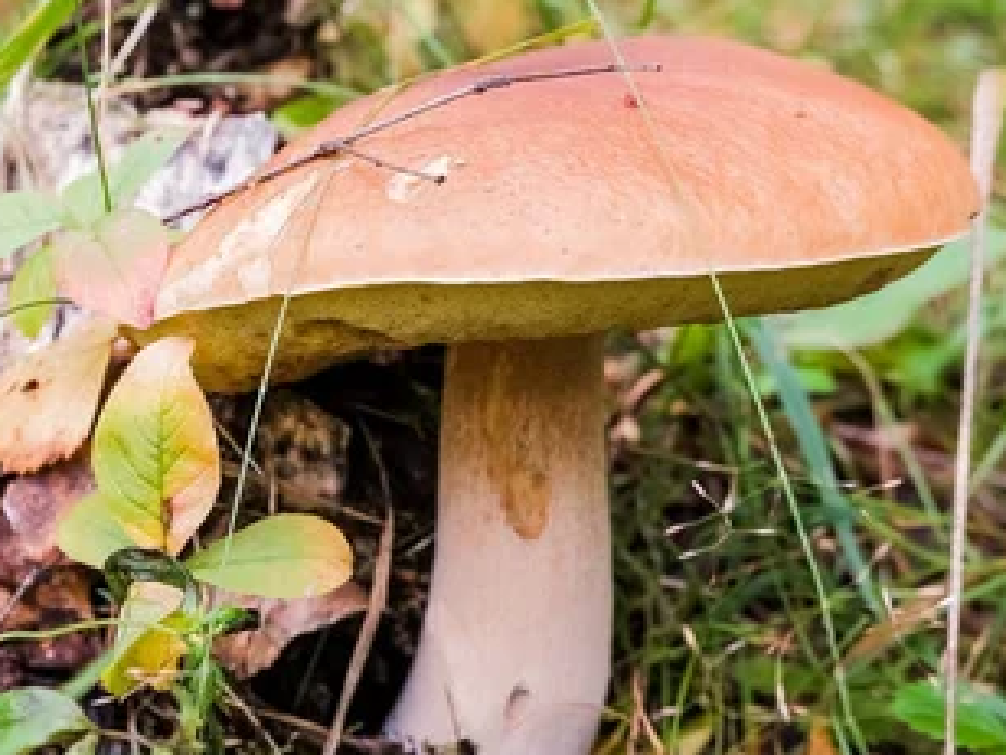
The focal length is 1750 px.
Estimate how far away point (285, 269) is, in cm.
26.2
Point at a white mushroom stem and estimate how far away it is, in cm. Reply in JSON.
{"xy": [517, 563], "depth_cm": 33.8}
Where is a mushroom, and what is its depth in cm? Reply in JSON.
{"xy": [540, 305], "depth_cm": 27.1}
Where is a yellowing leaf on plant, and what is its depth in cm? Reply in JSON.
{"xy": [158, 449], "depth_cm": 28.4}
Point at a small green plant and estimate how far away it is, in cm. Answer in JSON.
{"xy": [161, 537], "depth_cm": 28.9}
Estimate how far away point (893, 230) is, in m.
0.268
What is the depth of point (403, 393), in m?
0.377
